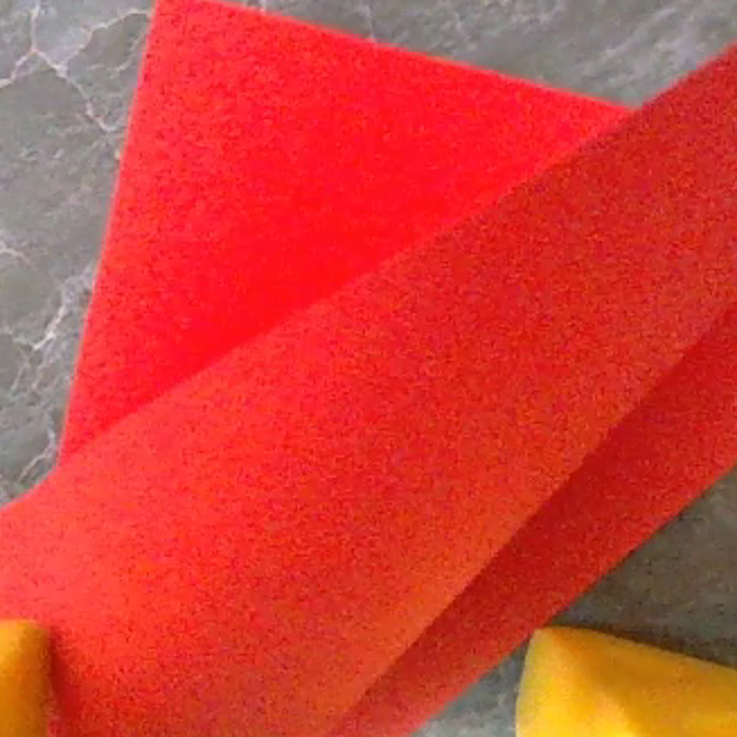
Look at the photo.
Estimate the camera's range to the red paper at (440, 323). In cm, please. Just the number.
7.3
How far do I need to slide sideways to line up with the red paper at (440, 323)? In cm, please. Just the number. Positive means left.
-1.2
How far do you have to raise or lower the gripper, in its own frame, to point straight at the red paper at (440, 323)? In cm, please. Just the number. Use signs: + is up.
4.1
